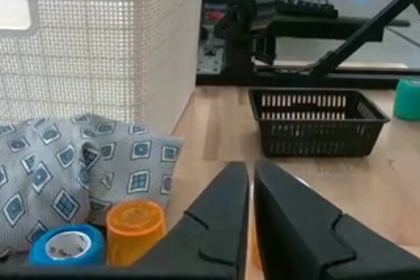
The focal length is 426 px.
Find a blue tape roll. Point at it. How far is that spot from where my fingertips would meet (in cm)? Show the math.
Where the fingertips would meet: pixel (252, 176), depth ≈ 11.0 cm
Blue tape roll: pixel (65, 247), depth ≈ 29.5 cm
Forward = object depth - fingertip depth = 29.5 - 11.0 = 18.5 cm
Right of the fingertips ≈ -11.3 cm
Down from the fingertips ≈ 8.2 cm
Distance = √(forward² + right² + down²) = √(18.5² + (-11.3)² + 8.2²) = 23.2 cm
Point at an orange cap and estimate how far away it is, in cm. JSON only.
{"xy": [135, 228], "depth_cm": 29.0}
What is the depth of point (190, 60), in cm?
67.6
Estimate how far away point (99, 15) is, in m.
0.37
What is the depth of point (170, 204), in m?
0.43
